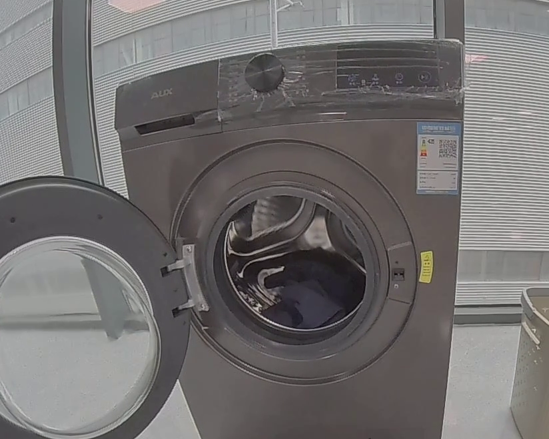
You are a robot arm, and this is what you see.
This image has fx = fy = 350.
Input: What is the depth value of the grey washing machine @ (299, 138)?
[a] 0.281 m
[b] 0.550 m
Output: [b]
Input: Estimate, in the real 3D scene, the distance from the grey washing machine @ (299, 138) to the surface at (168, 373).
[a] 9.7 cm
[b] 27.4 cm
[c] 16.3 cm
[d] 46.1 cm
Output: [d]
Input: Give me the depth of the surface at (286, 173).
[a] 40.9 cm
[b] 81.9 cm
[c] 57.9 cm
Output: [c]
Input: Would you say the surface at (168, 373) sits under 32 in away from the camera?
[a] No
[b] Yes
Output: [b]
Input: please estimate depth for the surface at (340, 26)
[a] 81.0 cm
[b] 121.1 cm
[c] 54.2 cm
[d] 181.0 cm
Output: [b]
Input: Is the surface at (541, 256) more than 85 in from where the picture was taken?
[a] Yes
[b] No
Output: [b]
